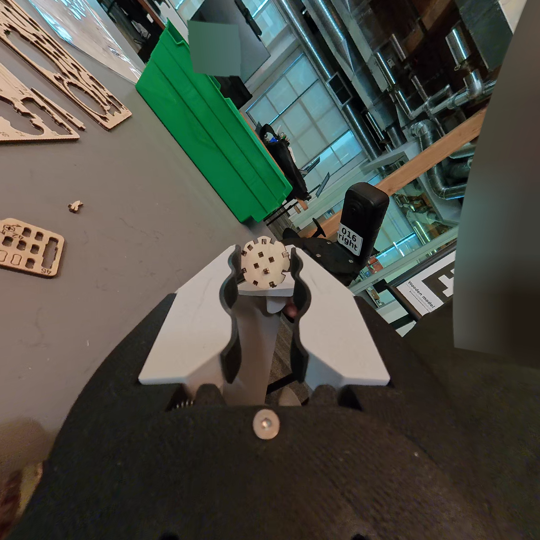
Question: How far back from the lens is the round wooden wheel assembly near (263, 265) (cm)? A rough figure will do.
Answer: 14 cm

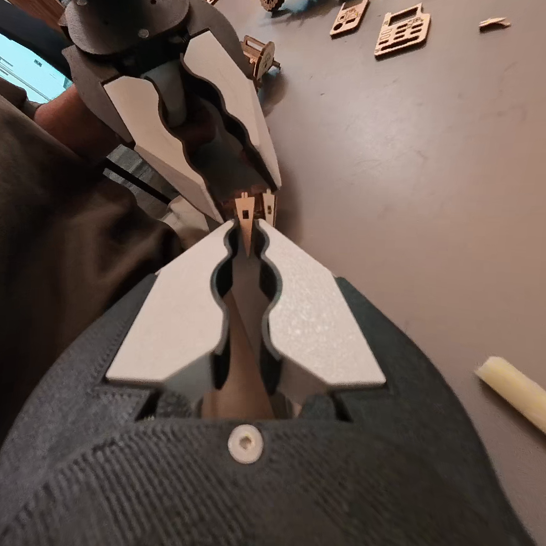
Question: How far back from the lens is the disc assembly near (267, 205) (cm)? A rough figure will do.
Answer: 16 cm

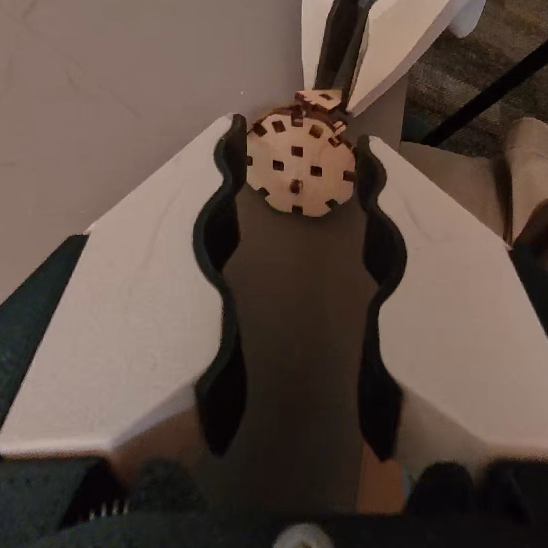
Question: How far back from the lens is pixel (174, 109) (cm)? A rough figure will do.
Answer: 17 cm

